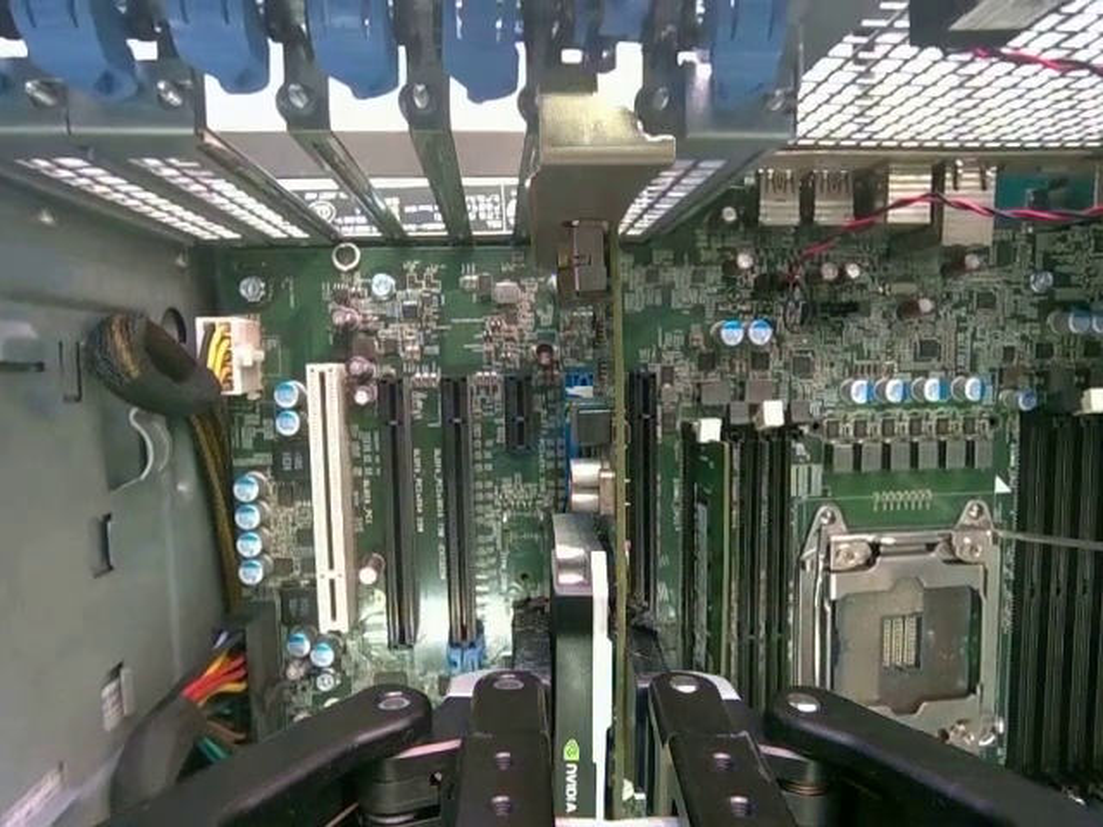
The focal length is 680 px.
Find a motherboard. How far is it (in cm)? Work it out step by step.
Pixel: (821, 460)
Opposite edges: (234, 438), (1020, 482)
Apparent size = sqrt((1020 - 234)^2 + (482 - 438)^2) = 787 px
Real size: about 27.6 cm
Distance = focal length * real size / apparent size = 680 * 27.6 / 787 = 23.8 cm
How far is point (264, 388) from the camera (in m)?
0.221
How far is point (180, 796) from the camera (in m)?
0.076
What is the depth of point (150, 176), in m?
0.135
